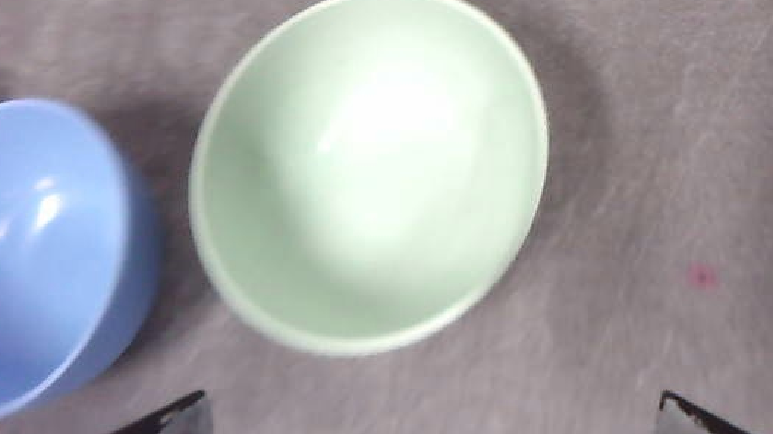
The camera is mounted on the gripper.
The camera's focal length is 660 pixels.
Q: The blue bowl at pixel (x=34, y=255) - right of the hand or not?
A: no
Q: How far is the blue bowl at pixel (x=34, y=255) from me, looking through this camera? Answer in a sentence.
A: The range from the camera to the blue bowl at pixel (x=34, y=255) is 33.3 centimetres.
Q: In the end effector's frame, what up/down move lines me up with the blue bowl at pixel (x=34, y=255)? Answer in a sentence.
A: The gripper's vertical error to the blue bowl at pixel (x=34, y=255), expressed in its own frame, is 3.6 centimetres down.
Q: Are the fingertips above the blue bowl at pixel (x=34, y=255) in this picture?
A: No.
